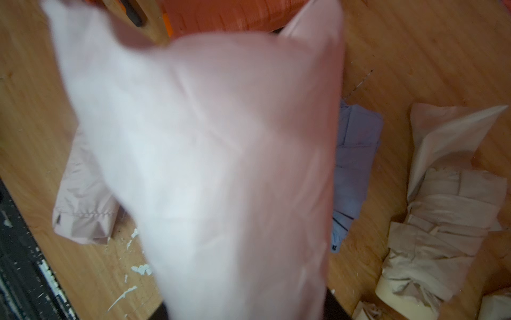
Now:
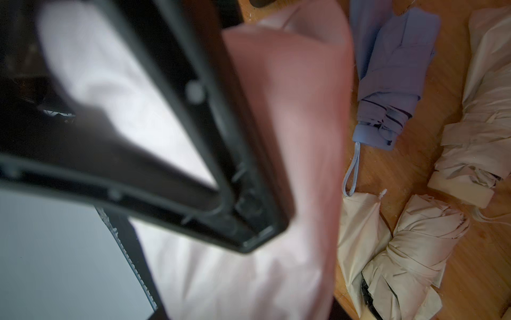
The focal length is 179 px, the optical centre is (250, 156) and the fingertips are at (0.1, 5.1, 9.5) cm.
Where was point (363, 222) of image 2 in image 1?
out of view
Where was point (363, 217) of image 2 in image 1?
out of view
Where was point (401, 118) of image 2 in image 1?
[346, 222]
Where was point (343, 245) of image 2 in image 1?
out of view
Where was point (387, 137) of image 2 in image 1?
[333, 242]
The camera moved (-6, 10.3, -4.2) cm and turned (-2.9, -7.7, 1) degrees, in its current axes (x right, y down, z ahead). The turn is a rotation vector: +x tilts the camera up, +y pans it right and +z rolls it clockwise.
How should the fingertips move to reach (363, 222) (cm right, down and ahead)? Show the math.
In image 1: out of view, so can't triangulate
Depth ≈ 25.0 cm
Right of the camera ≈ 15.9 cm
Down from the camera ≈ 8.7 cm
Offset = (right, down, depth) - fingertips = (15.9, 8.7, 25.0) - (0.1, 5.1, 9.5) = (15.8, 3.6, 15.5) cm
If I closed now, would that point be between the fingertips? no
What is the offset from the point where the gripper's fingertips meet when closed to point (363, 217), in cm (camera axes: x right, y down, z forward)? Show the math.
In image 1: out of view, so can't triangulate
Depth ≈ 25.0 cm
Right of the camera ≈ 16.0 cm
Down from the camera ≈ 8.0 cm
Offset = (right, down, depth) - fingertips = (16.0, 8.0, 25.0) - (0.1, 5.1, 9.5) = (15.9, 2.9, 15.5) cm
If I closed now, would that point be between the fingertips? no
